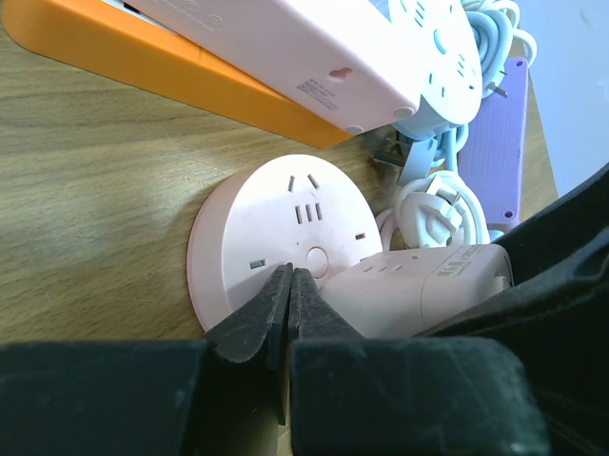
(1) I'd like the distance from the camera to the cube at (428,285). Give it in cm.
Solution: 10.9 centimeters
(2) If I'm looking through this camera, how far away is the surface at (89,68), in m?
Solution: 0.136 meters
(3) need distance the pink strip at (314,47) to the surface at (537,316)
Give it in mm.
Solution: 109 millimeters
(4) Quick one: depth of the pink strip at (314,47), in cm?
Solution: 13.0 centimeters
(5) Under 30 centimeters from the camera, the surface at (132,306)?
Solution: Yep
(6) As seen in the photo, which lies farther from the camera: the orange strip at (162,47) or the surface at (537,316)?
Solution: The orange strip at (162,47)
